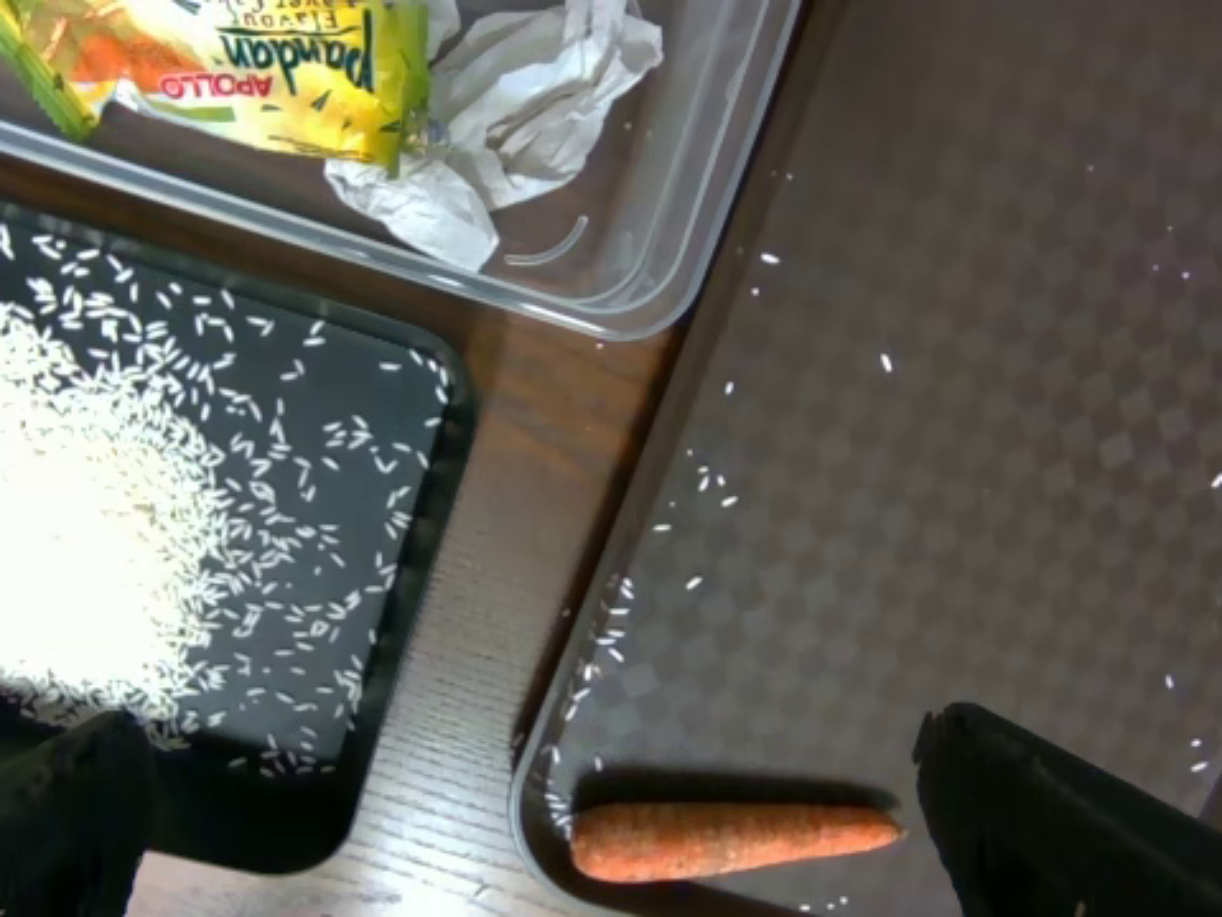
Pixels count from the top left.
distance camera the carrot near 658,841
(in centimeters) Approximately 30.8cm.
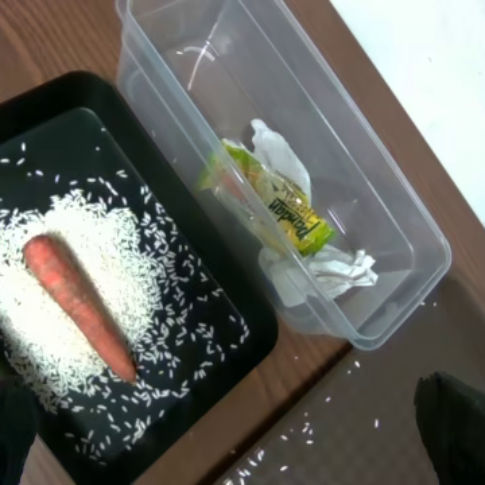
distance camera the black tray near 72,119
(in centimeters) Approximately 37.0cm.
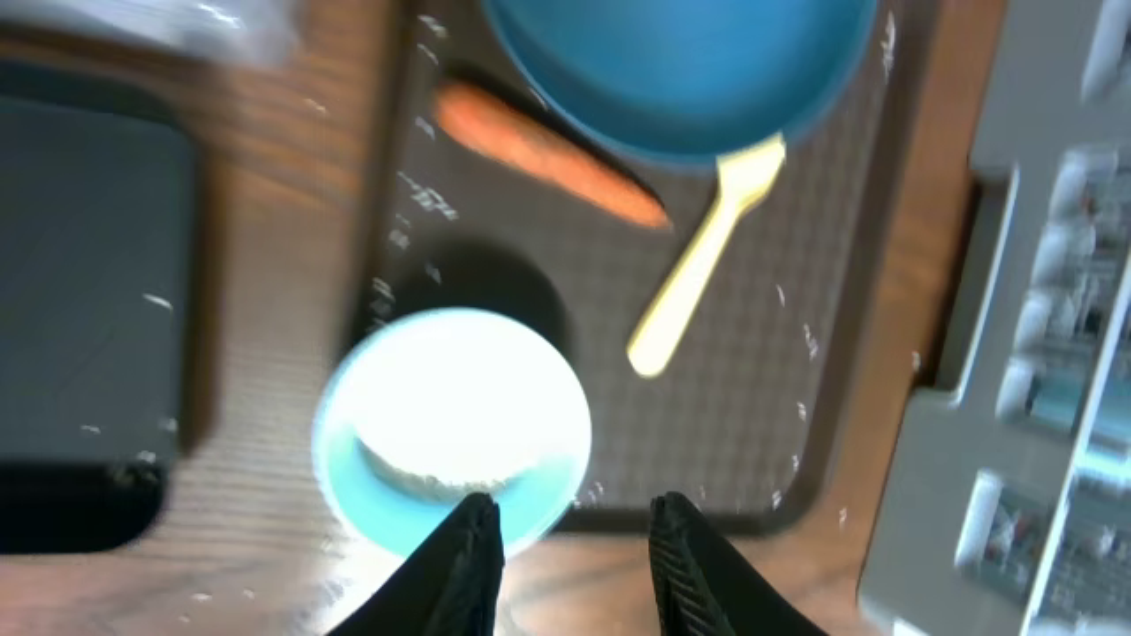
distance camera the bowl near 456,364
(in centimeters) Approximately 28.6cm.
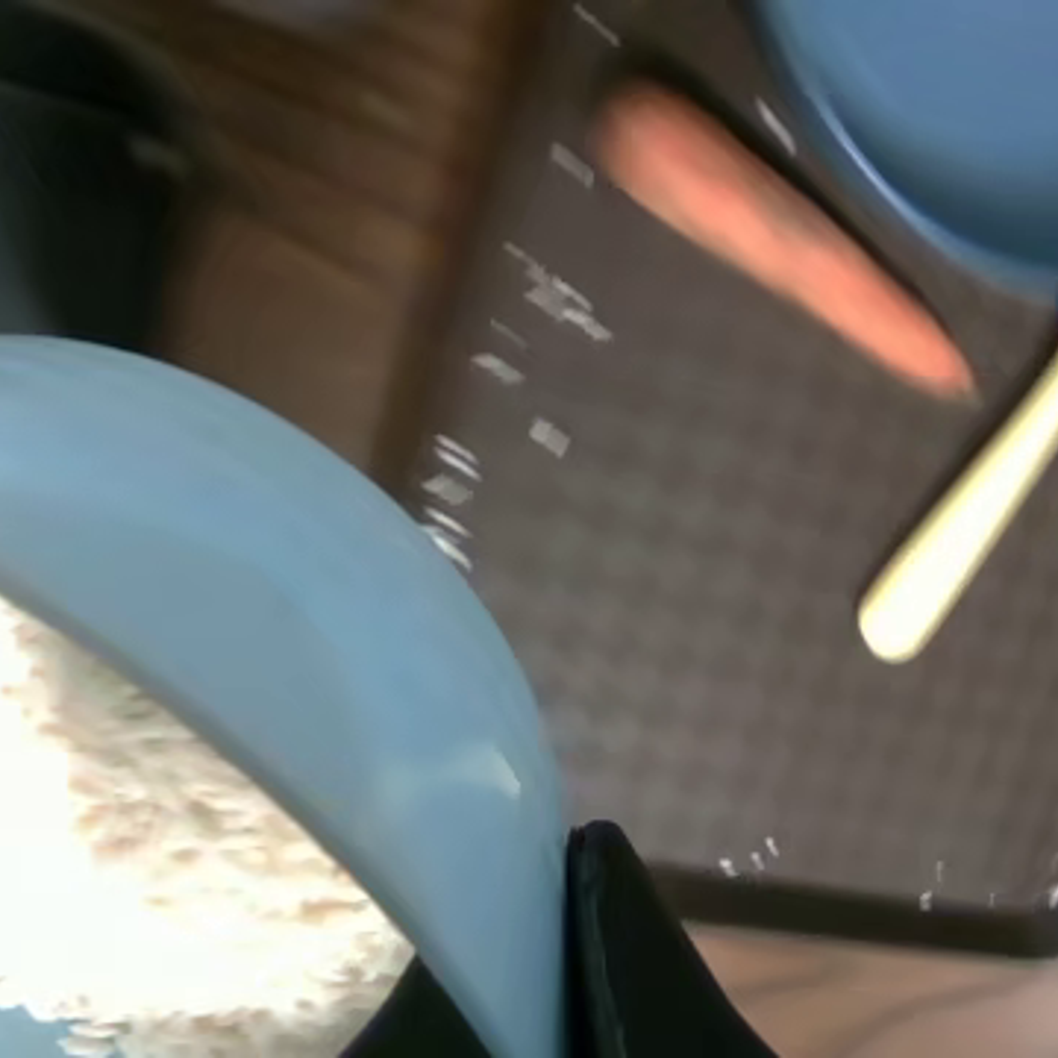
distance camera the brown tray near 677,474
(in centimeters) Approximately 27.1cm.
